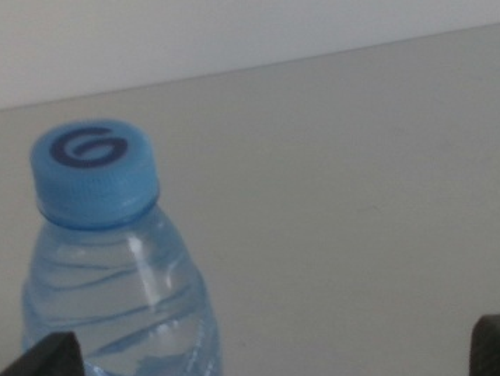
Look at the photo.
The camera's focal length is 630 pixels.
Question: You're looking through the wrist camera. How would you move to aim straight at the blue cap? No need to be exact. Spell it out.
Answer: Left: five centimetres and up: three centimetres

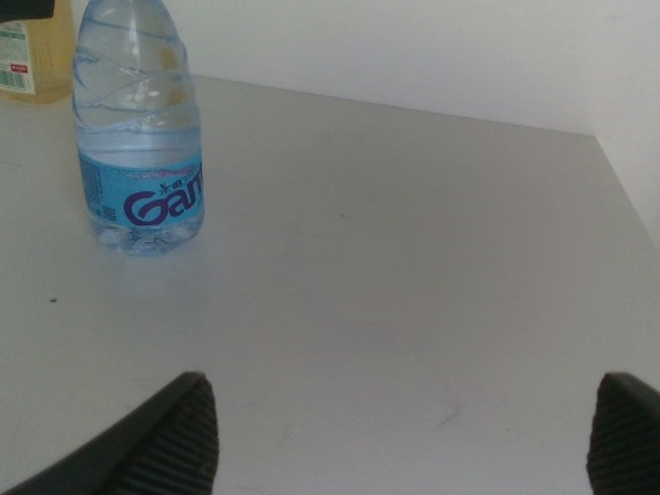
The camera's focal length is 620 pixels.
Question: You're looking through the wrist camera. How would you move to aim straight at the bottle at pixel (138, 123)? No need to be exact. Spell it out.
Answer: Left: thirteen centimetres and up: two centimetres

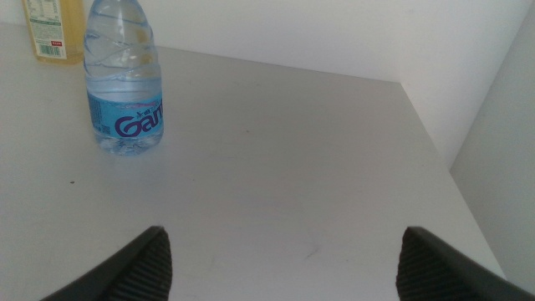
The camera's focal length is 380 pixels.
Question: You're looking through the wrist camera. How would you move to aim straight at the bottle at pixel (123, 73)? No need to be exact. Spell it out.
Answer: Left: thirteen centimetres and up: two centimetres

